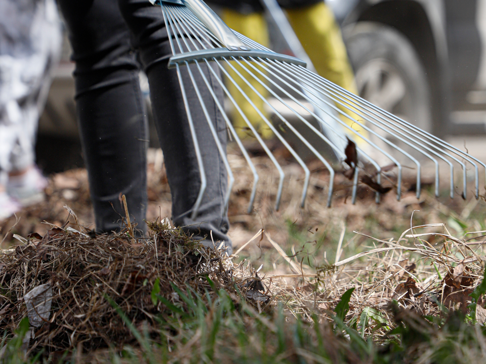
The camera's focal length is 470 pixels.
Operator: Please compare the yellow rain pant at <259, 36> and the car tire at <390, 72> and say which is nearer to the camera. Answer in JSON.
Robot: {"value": "yellow rain pant"}
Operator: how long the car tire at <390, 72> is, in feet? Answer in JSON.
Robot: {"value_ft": 1.9}
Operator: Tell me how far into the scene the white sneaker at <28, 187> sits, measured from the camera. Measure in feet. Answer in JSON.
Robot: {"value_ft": 6.0}
